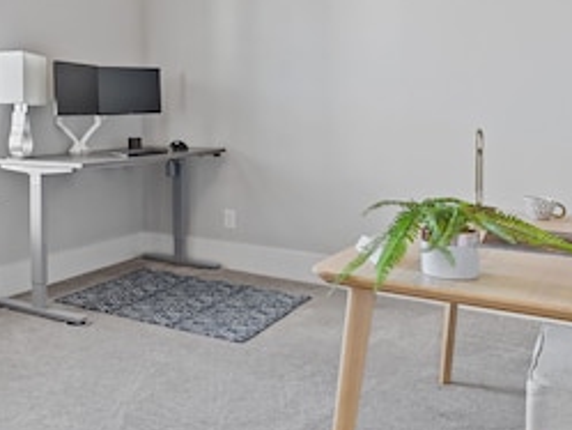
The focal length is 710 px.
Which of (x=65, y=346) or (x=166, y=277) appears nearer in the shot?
(x=65, y=346)

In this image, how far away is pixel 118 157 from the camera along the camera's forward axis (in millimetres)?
3879

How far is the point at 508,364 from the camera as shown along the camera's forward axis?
130 inches

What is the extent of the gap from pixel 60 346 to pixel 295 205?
1.85 metres

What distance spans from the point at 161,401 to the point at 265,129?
225 centimetres

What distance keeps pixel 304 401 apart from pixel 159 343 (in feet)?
2.69

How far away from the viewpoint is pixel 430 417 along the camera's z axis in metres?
2.74

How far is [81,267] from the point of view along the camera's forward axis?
14.6 feet

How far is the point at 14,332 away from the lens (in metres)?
3.33

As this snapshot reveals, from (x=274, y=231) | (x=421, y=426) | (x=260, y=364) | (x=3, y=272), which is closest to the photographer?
(x=421, y=426)

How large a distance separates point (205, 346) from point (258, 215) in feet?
4.88

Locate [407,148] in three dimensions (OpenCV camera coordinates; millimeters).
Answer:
(662, -394, 4192)

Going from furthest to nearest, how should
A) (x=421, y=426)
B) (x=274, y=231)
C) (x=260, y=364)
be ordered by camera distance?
(x=274, y=231) → (x=260, y=364) → (x=421, y=426)

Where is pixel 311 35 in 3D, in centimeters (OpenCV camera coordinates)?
(15, -110, 434)

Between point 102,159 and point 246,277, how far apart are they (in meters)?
1.35

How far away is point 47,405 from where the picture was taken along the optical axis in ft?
8.52

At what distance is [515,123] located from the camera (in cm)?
394

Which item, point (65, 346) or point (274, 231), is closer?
point (65, 346)

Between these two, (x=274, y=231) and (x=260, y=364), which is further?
(x=274, y=231)

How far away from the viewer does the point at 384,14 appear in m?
4.14

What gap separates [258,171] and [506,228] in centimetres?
279

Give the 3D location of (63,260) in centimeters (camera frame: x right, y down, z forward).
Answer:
(-138, 29, 430)

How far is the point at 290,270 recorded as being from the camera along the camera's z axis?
463 cm
